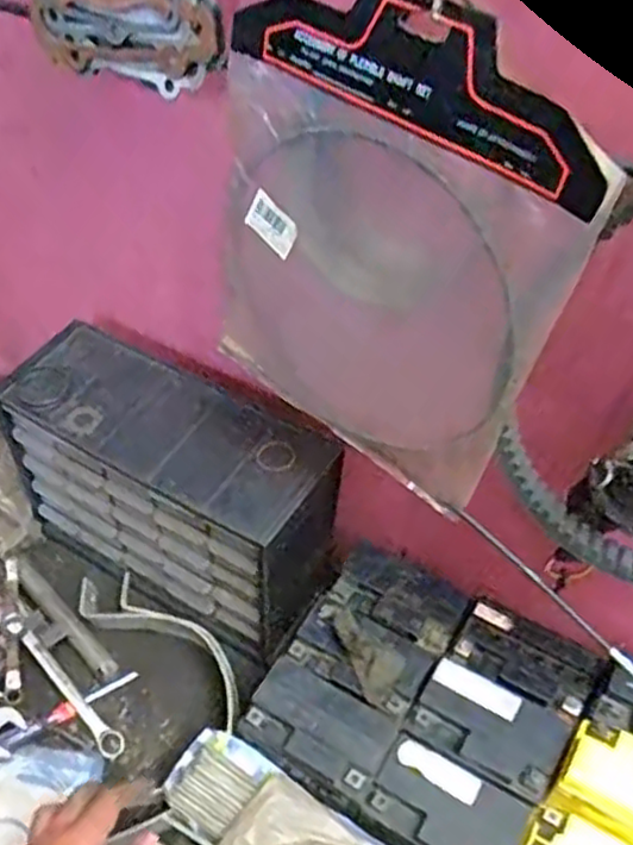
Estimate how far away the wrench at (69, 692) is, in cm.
75.5
